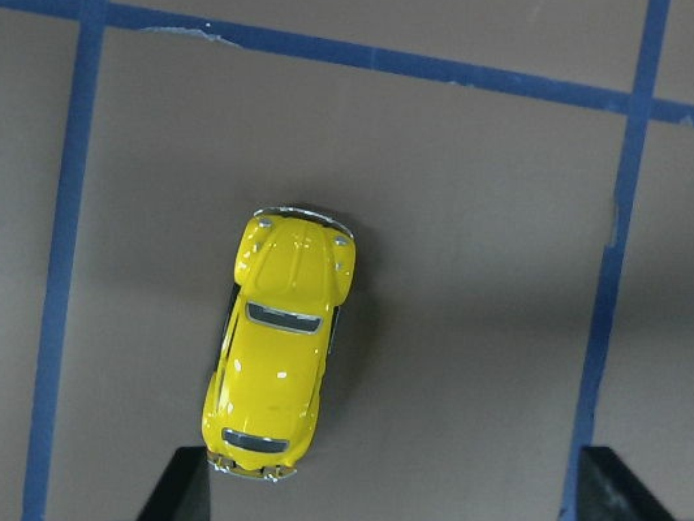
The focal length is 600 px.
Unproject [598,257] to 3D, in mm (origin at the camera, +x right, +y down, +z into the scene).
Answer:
(107, -1, 258)

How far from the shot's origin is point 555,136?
25.1 centimetres

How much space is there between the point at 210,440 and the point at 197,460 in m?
0.10

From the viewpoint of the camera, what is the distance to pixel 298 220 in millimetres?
231

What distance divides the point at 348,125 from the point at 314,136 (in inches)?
0.57

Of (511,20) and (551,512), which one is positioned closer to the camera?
(511,20)

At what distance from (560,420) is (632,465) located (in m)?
0.04

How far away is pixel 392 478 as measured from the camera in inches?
10.23

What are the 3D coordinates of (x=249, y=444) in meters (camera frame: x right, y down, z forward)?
(-0.036, 0.068, 0.223)

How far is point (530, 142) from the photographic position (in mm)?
250

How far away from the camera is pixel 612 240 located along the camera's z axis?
0.846ft

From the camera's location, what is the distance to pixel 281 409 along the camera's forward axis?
0.22m

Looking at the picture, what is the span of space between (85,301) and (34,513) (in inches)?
3.56

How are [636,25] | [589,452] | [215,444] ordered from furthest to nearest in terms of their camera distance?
[636,25], [215,444], [589,452]

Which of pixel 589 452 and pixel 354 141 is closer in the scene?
pixel 589 452

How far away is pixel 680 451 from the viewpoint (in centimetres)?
27.0

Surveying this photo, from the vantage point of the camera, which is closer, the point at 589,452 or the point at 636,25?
the point at 589,452

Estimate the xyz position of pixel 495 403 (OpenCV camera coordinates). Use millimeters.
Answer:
(64, 61, 261)

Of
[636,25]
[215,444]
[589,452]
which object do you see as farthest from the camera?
[636,25]

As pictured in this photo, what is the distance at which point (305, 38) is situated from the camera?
239 millimetres

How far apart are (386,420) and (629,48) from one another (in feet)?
0.61

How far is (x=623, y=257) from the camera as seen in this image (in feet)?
0.85

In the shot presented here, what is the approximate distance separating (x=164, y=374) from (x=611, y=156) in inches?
8.15
